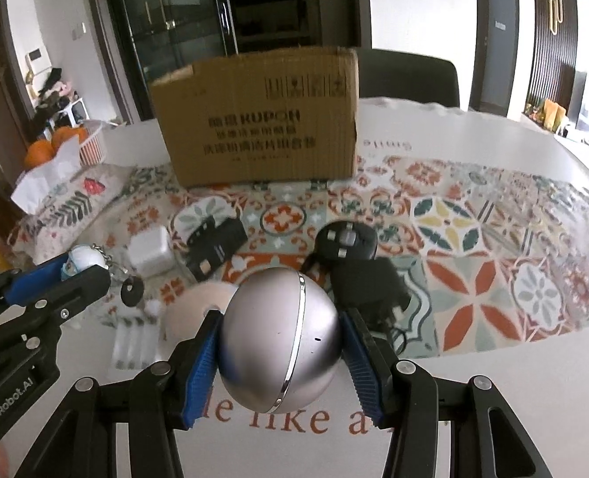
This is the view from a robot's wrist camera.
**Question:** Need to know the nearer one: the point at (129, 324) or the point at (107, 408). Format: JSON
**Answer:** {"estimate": "point at (107, 408)"}

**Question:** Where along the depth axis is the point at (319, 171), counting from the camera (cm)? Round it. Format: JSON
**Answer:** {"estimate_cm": 32}

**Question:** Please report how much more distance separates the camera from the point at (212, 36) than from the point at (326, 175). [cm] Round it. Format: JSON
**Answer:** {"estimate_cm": 86}

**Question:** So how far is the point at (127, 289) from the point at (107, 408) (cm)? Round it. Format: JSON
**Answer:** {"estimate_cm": 12}

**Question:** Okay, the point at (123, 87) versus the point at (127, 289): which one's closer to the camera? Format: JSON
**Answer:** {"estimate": "point at (127, 289)"}

